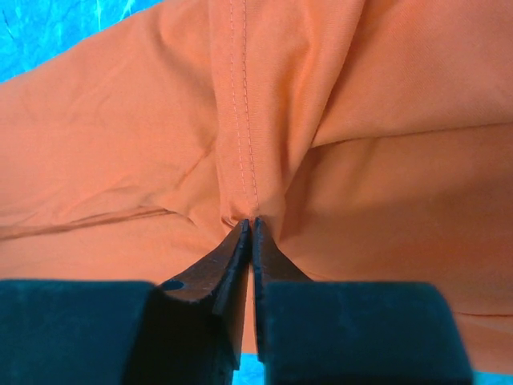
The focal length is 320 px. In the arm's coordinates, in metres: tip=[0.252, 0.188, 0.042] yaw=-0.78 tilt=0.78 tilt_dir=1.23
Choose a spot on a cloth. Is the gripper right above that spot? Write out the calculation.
Cloth: at (349, 122)
Spot straight below the gripper: (251, 229)
Gap right in the picture ≈ 0.041 m
Gap up in the picture ≈ 0.049 m
Picture right, in the arm's axes = (cos(yaw), sin(yaw)) = (cos(-0.78), sin(-0.78)) = (0.711, -0.703)
Picture up, in the arm's axes = (-sin(yaw), cos(yaw)) = (0.703, 0.711)
Move = gap right × picture right + gap up × picture up = 0.041 × (0.711, -0.703) + 0.049 × (0.703, 0.711) = (0.064, 0.006) m
New position = tip + move = (0.252, 0.188) + (0.064, 0.006) = (0.316, 0.194) m
Length of the move = √(0.064² + 0.006²) = 0.064 m
Lined up (within 0.02 m)? 0.064 ≥ 0.02, so no
